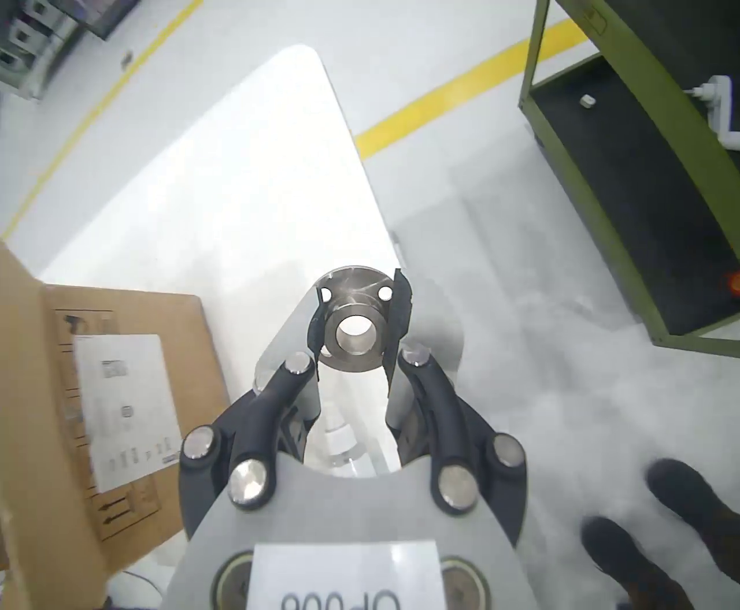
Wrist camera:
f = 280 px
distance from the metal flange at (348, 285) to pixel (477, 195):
81.8 cm
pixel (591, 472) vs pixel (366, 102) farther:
pixel (366, 102)
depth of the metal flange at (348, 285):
13.1 cm
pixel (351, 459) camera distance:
26.1 cm
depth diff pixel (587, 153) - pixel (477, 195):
-20.9 cm
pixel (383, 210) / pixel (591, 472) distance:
94.2 cm
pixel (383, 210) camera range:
91.8 cm
